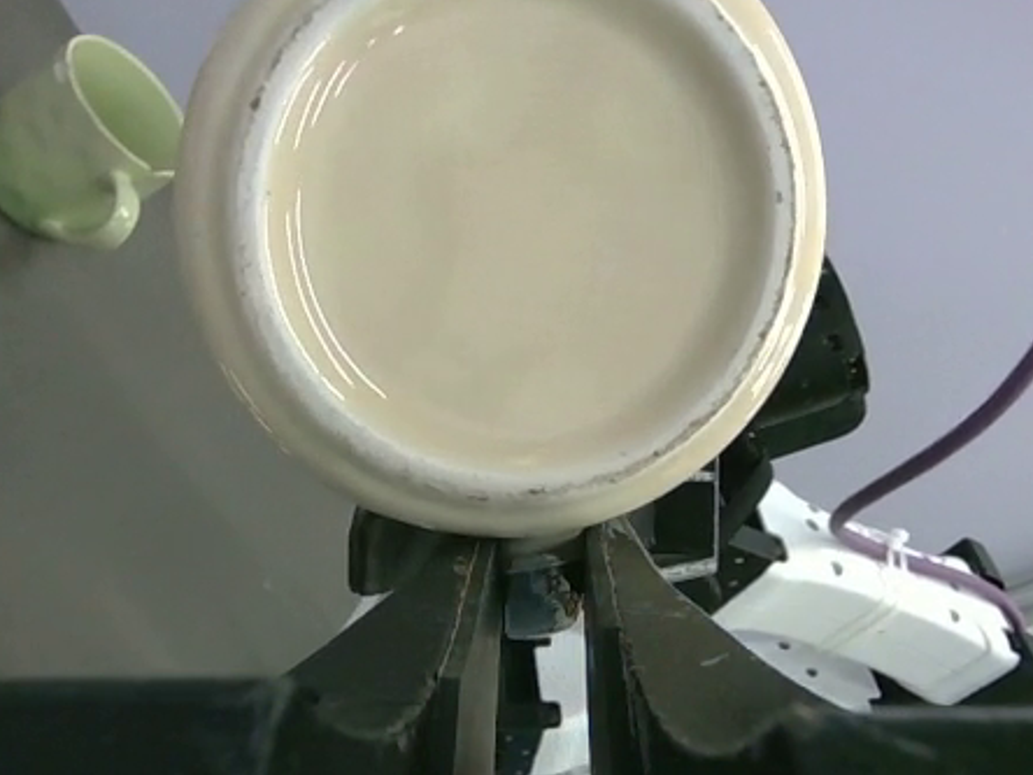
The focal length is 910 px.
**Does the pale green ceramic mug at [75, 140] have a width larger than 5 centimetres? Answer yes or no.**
Yes

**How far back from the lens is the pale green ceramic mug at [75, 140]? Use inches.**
That's 18.7 inches.

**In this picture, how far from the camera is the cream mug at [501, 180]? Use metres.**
About 0.111 metres from the camera.

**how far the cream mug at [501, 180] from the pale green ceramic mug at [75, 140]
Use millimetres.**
My estimate is 449 millimetres.

